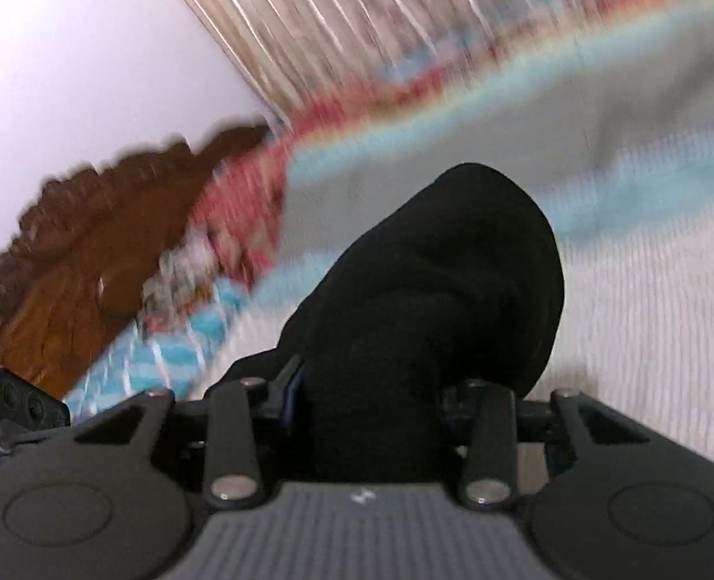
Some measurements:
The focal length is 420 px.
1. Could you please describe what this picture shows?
A gripper holds a piece of black fabric in front of a blurry background with striped bedding, a carved brown wooden panel and a pale wall.
2. Depth of the white wall near (24, 37) from the viewer? Round it.
80 cm.
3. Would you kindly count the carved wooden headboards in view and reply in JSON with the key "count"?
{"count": 1}
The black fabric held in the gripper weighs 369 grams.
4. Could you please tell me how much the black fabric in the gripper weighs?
369 grams
5. Kindly provide the distance between pixel (274, 10) and pixel (213, 6). Round it.
26 cm.
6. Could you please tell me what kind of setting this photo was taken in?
It appears to be a bedroom, with a bed in view.
7. Does pixel (566, 272) or pixel (274, 10) sit farther from the camera?
Pixel (274, 10).
8. How far is the spot near (439, 285) from me, looking through this camera? Round it.
12 cm.
